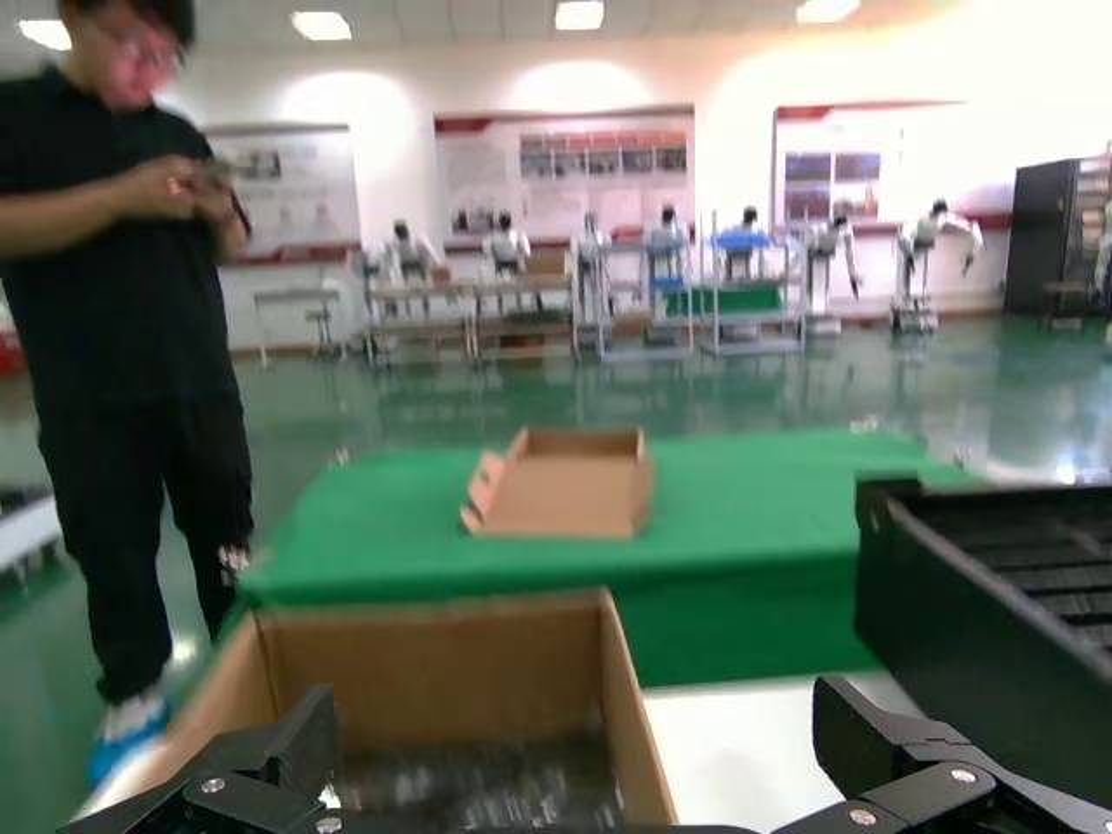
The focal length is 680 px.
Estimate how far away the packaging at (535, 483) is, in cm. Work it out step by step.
Real size ~ 29.4 cm
Edges: (469, 483), (652, 483)
Size in the image = 652 - 469 = 183 px
Depth = focal length * real size / size in the image = 680 * 29.4 / 183 = 109.2 cm
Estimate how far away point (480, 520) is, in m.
1.049
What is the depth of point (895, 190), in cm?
687.3
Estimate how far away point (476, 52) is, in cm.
666.7
